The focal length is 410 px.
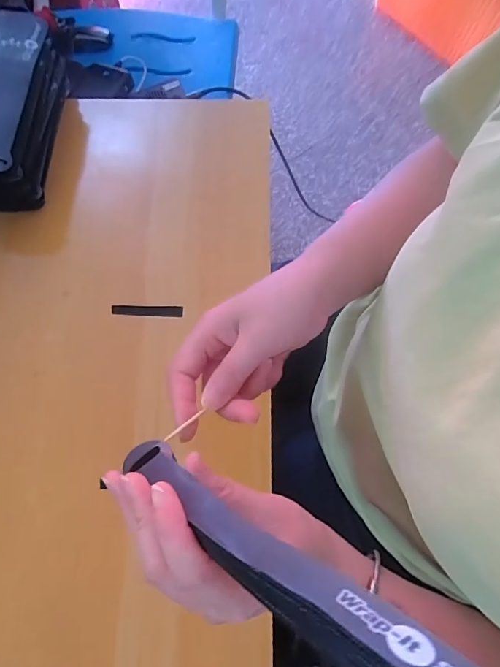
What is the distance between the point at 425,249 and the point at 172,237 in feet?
1.118

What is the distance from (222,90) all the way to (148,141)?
0.764 feet

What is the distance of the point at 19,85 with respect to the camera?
1.348ft

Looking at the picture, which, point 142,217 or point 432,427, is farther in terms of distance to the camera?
point 142,217

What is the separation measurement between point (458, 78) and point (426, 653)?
345 mm

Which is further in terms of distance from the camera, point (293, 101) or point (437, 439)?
point (293, 101)

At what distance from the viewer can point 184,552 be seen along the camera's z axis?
181mm

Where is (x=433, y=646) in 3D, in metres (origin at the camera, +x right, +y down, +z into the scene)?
(0.053, 0.092, 0.126)

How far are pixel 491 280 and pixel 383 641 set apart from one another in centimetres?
16.2

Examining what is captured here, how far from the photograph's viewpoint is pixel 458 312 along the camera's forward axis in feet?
0.696

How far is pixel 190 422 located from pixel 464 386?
14.7 centimetres

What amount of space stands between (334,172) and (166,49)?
577 millimetres

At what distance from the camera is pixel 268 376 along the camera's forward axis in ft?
0.904

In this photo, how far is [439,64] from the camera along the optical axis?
4.924 ft

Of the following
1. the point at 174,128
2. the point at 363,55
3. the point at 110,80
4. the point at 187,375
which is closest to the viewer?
the point at 187,375

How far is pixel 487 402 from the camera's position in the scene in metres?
0.195

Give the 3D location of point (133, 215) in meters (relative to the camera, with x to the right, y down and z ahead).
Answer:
(-0.137, -0.138, 0.475)

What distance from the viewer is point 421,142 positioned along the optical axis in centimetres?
128.4

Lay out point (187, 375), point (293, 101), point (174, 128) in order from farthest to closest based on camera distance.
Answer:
point (293, 101) > point (174, 128) > point (187, 375)

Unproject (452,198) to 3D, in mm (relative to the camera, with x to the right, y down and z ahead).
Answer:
(106, -71, 224)

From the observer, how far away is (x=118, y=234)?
0.486m

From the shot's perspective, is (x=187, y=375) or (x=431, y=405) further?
(x=187, y=375)

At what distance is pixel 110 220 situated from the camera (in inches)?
18.68
